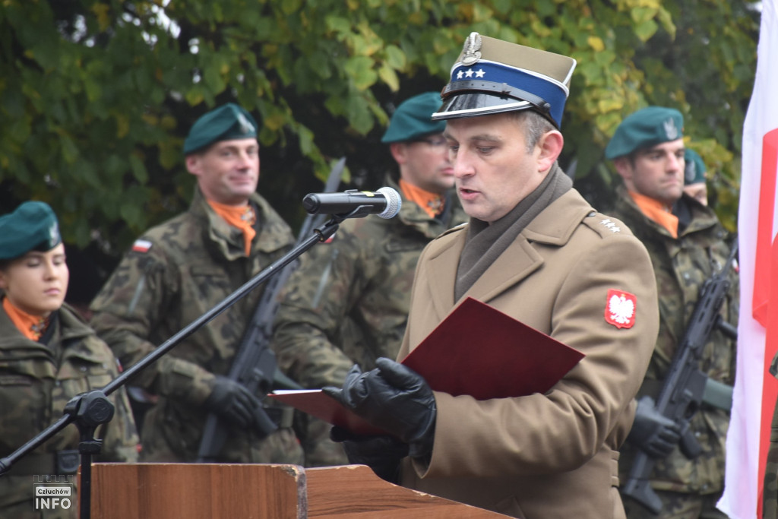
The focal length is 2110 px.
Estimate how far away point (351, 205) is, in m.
5.44
